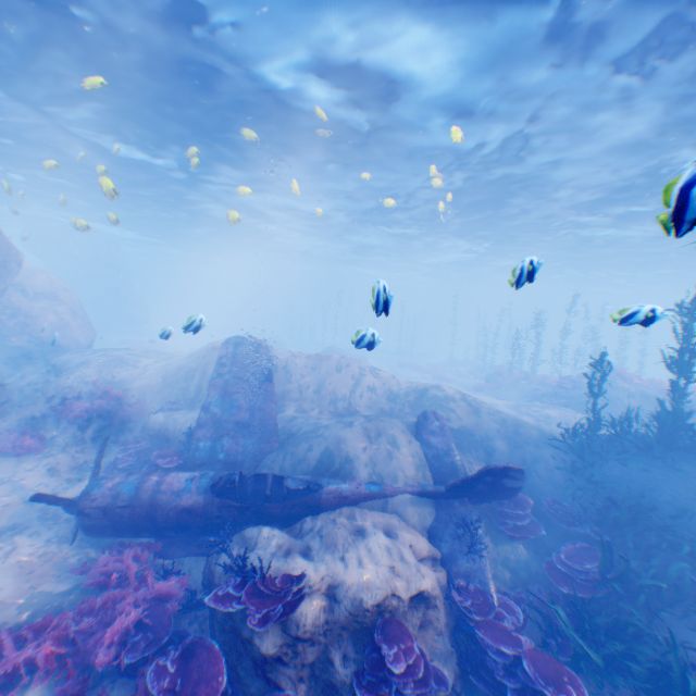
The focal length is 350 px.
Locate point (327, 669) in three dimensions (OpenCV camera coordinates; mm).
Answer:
(-320, 5108, 5531)

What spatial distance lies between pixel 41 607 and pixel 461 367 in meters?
40.6

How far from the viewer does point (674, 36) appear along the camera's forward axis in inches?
339

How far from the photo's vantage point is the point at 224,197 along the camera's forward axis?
25.1 m

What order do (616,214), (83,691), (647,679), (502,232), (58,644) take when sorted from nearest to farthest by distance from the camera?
(83,691) < (58,644) < (647,679) < (616,214) < (502,232)

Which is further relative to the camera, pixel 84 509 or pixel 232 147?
pixel 232 147

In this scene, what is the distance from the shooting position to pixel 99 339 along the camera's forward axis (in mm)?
37656

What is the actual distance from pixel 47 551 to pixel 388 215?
995 inches

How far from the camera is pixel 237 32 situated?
31.9ft

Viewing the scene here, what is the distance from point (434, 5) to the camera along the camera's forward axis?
837 centimetres

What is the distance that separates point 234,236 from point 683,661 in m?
42.4

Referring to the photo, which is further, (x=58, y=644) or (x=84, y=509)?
(x=84, y=509)

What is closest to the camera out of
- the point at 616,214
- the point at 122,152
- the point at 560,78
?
the point at 560,78

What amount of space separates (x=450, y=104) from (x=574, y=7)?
174 inches

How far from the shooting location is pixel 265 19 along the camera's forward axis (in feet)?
30.1

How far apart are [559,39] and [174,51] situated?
36.1 feet

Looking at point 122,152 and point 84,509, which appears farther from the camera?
point 122,152

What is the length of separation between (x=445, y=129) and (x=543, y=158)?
4987 millimetres

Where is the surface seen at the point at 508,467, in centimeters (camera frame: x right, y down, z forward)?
(372, 276, 806)

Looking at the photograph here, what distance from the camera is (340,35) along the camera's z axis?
9.50 meters

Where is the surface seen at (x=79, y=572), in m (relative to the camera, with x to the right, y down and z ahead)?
(-5.75, 4.81, 7.46)

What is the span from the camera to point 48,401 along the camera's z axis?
47.1 ft

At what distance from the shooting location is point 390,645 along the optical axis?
17.7ft
